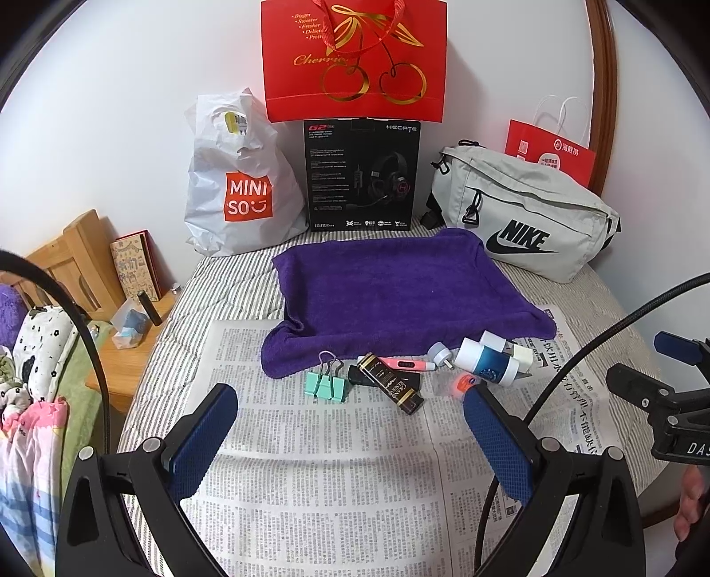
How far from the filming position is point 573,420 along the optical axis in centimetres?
22.7

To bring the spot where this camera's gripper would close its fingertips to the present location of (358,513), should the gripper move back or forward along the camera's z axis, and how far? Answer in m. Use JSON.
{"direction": "forward", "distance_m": 0.057}

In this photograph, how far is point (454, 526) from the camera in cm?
17.2

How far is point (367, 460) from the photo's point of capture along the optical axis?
22.6 cm

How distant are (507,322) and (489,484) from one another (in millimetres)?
205

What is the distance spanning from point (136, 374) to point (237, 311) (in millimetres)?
384

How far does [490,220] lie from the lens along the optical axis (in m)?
0.43

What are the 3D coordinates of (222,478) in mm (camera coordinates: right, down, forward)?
(-125, 165, 205)

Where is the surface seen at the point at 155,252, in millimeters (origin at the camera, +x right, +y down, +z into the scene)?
(-584, -167, 647)

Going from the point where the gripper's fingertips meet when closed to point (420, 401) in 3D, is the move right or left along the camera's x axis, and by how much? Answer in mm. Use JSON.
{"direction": "right", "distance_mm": 72}

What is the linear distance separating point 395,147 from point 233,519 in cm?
57.8

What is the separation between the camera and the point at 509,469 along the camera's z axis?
0.212ft

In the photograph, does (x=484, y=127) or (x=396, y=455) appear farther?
(x=484, y=127)

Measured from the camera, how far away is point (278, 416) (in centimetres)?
26.4

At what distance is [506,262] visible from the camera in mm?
463

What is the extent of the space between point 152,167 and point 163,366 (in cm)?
53.1

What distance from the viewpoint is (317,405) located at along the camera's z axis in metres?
0.28

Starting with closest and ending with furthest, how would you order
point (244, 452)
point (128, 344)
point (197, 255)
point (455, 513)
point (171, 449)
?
point (171, 449) → point (455, 513) → point (244, 452) → point (128, 344) → point (197, 255)

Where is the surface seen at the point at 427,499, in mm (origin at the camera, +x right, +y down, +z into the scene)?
(69, 171, 193)

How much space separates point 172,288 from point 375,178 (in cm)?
66.7

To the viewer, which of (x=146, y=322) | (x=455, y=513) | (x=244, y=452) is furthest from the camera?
(x=146, y=322)

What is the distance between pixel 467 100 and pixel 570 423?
2.048 ft

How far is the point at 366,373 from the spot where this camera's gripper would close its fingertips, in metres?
0.16

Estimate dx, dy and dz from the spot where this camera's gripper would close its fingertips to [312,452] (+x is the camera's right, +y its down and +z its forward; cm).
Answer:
(-3.7, 10.4, 10.2)

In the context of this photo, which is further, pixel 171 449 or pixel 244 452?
pixel 244 452

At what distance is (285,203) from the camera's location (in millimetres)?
450
